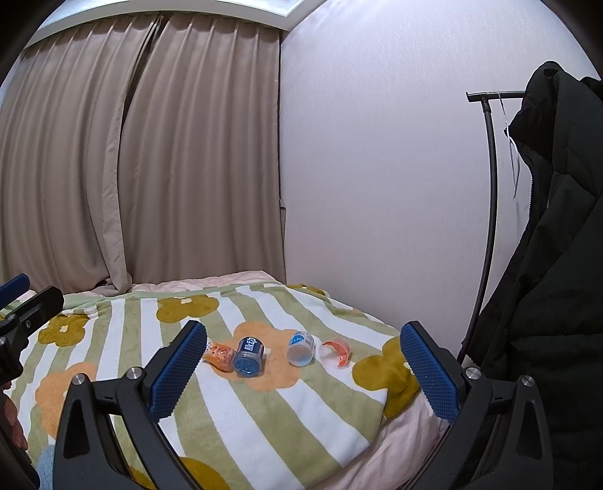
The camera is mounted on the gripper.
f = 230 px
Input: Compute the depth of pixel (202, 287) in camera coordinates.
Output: Roughly 101.7cm from the viewpoint.
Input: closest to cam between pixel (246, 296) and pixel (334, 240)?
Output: Closer: pixel (246, 296)
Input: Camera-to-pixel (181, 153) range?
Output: I'd estimate 98.6cm.
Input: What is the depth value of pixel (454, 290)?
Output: Around 58.7cm.
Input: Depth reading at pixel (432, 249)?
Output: It's 63.6cm away.
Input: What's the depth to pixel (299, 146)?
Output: That's 108.8cm.
